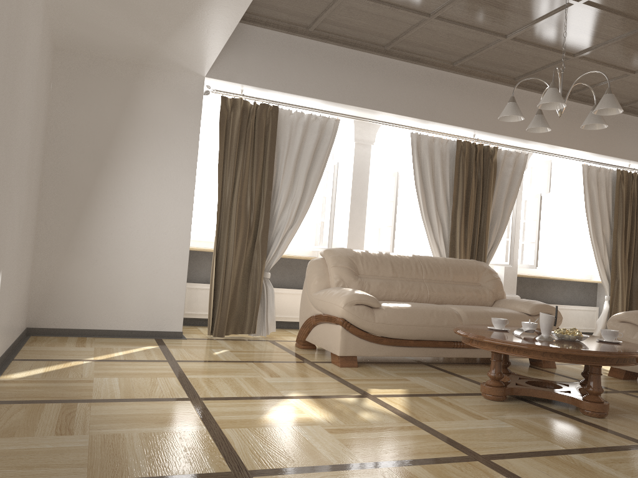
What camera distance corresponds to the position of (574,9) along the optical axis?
171 inches

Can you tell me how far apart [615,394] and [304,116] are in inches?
139

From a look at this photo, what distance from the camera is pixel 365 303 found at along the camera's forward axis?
4.10 m

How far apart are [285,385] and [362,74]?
3339 millimetres

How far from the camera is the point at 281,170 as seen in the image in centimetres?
531

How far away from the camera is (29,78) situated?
10.8 feet

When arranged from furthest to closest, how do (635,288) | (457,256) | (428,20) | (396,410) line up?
(635,288) → (457,256) → (428,20) → (396,410)

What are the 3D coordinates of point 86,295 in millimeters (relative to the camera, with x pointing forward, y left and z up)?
(4494, 1893, -464)

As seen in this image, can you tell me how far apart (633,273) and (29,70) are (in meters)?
6.89

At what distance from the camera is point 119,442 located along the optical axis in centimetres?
212

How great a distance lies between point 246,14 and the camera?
4.88 meters

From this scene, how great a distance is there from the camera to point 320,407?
2.86 meters

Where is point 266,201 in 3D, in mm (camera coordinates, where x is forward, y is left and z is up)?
(5180, 494, 353)

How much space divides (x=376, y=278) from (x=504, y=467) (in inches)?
105

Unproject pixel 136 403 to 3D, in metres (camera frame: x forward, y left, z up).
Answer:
(2.67, 0.88, -0.80)

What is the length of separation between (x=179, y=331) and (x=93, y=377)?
164cm

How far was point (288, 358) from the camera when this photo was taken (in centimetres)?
424

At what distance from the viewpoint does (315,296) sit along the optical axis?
4.54 m

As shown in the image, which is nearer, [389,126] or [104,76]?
[104,76]

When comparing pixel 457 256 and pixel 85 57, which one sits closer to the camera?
pixel 85 57

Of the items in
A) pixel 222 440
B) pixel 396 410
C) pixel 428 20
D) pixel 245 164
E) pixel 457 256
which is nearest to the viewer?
pixel 222 440

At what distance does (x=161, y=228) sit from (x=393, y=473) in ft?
10.8

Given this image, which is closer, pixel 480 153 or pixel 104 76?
pixel 104 76
